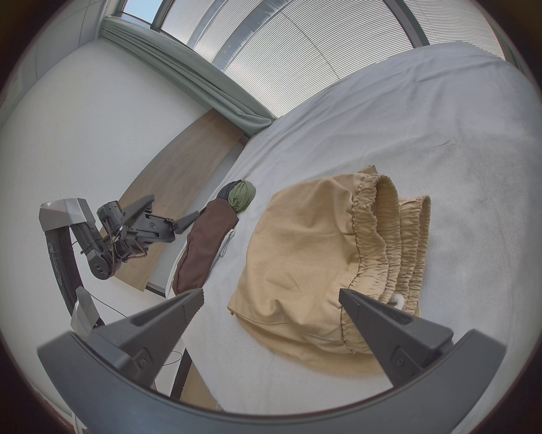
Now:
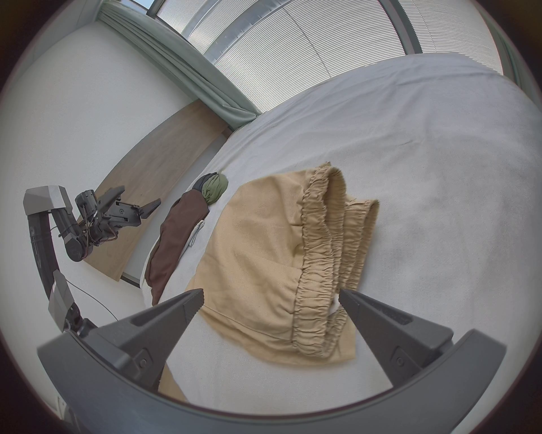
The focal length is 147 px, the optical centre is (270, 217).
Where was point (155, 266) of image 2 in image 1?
[184, 277]
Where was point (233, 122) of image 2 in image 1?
[249, 129]
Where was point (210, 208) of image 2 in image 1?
[239, 216]
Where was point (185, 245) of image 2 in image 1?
[216, 255]
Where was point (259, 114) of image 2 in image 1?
[275, 119]
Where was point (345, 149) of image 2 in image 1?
[384, 152]
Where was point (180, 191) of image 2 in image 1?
[203, 201]
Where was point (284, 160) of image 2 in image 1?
[318, 165]
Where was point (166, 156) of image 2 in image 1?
[186, 166]
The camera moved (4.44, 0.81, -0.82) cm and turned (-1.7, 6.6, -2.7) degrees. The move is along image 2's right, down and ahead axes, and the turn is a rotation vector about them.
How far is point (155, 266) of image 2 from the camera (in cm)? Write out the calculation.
Same point in image 1: (184, 277)
Lens distortion: too large to triangulate
Estimated depth ≈ 40.3 cm
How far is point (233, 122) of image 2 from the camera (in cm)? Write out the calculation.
Same point in image 1: (249, 129)
Lens distortion: too large to triangulate
Estimated depth ≈ 113.9 cm
